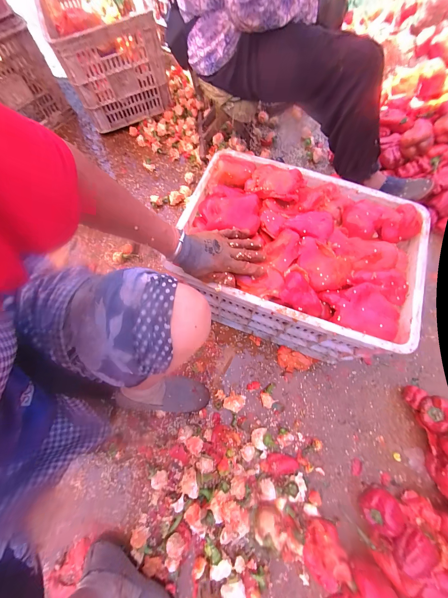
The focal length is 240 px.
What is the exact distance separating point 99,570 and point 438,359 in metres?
1.008

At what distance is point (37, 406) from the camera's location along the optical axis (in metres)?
0.328

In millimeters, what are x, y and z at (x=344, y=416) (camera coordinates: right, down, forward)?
(334, 323, 664)

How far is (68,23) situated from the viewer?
3.115 ft

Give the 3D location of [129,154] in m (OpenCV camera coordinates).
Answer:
(-0.401, -0.612, 1.016)

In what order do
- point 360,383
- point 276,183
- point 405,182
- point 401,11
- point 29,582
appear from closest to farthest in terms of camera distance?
point 29,582, point 276,183, point 360,383, point 405,182, point 401,11

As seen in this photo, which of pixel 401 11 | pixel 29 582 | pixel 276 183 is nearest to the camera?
pixel 29 582

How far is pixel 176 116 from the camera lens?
1037 mm

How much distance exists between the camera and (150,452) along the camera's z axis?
2.039ft

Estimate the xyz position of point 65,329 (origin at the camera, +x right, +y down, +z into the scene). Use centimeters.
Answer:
(-20.0, 3.9, 30.3)

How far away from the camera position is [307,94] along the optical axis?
2.323ft

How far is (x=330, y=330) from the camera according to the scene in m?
0.447

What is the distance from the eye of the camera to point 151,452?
62.1cm

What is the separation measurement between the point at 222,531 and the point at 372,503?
0.354 meters

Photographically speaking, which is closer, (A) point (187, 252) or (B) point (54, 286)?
(B) point (54, 286)

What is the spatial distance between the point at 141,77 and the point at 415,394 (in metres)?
1.425

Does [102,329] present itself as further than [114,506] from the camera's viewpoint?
No

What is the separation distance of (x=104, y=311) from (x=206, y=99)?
1.116 meters

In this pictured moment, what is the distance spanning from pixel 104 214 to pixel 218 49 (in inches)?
24.98

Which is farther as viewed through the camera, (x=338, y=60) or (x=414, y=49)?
(x=414, y=49)

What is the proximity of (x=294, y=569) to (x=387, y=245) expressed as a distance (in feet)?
2.475

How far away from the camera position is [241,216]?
50.1 centimetres

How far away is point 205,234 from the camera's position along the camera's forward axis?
47.5 cm
